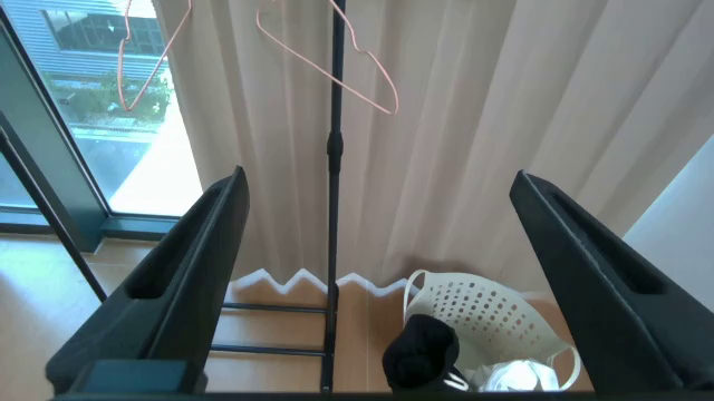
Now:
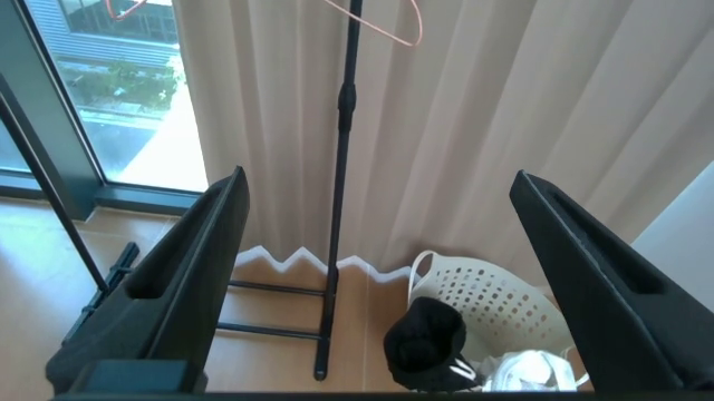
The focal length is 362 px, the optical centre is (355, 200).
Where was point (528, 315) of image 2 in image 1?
[517, 324]
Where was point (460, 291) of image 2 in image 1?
[453, 303]
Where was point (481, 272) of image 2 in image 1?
[472, 285]
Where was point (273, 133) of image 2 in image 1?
[267, 156]
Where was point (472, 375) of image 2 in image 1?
[465, 387]
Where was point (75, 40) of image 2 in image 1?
[65, 58]
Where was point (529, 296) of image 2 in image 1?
[517, 306]
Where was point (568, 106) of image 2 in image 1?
[558, 127]
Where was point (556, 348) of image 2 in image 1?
[544, 354]
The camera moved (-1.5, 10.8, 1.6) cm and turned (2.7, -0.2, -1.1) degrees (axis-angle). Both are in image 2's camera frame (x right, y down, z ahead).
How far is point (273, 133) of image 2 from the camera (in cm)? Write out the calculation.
In image 1: (267, 156)
Lens distortion: small
With the camera's turn undone = (267, 156) rotated by (-2.7, 0.2, 1.1) degrees = (269, 172)
Disparity in y = 172 - 133 = 39 px
Pixels from centre = 172 - 200 = -28 px
Depth = (focal length · move down - pixels from centre · move ahead) / disparity = (362 · 10.8 - (-28) · 1.6) / 39 = (3909.6 - (-44.8)) / 39 = 3954.4 / 39 = 101.4 cm
